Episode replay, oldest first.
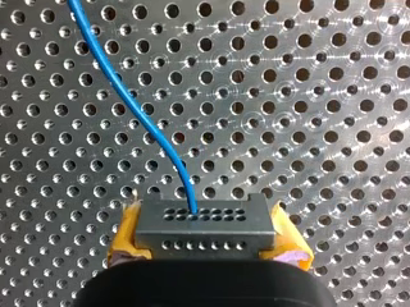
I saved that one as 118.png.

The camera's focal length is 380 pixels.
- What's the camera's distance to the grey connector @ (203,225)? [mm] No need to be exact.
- The camera is 115mm from the grey connector @ (203,225).
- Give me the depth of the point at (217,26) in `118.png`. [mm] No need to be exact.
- About 240mm.
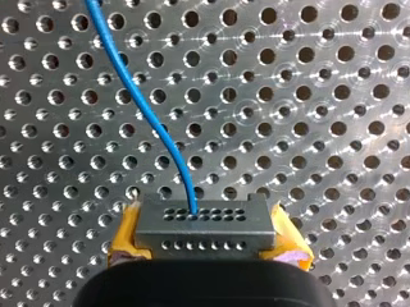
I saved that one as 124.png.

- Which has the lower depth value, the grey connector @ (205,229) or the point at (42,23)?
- The grey connector @ (205,229), by the look of it.
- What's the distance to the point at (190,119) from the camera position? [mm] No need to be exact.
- Its depth is about 222mm.
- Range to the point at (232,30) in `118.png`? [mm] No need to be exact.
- The depth is 240mm.
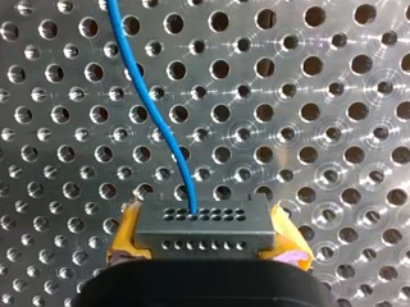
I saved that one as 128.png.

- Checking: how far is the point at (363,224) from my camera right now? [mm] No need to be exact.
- Approximately 186mm.
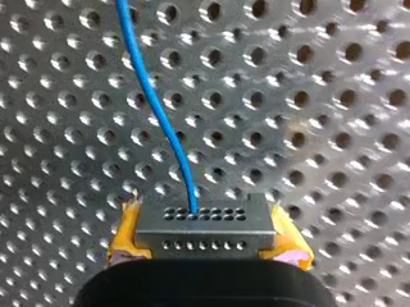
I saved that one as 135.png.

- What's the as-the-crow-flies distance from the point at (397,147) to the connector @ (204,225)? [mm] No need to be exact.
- Straight line: 111mm.
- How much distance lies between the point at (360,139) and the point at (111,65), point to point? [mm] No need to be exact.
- Estimated: 125mm.
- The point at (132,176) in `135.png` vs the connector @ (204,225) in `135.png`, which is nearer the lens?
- It looks like the connector @ (204,225) in `135.png` is nearer.
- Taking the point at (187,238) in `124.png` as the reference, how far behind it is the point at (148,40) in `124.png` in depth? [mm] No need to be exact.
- The gap is 98mm.
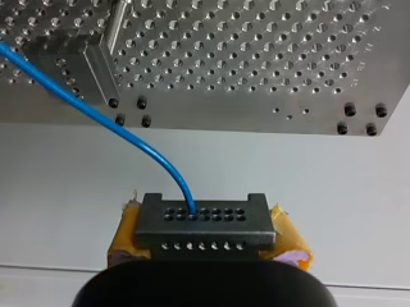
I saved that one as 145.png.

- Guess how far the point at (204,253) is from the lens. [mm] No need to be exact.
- That's 112mm.
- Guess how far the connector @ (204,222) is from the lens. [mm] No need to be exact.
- Close to 115mm.
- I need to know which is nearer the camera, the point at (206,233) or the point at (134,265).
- The point at (134,265), I think.
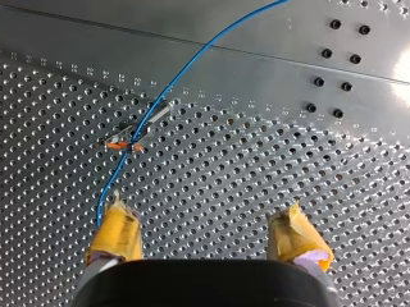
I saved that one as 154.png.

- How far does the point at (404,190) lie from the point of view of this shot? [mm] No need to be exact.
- Roughly 459mm.
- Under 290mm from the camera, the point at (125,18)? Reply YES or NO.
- NO
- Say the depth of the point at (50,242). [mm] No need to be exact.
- Depth: 561mm.
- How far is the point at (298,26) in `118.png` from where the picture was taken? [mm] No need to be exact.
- Depth: 236mm.
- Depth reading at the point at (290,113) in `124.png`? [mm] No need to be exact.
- About 218mm.
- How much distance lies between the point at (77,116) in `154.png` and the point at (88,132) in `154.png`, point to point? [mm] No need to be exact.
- roughly 23mm
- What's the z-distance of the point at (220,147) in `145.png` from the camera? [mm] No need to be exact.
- About 975mm from the camera.
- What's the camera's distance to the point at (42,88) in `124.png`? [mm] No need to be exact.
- Depth: 224mm.
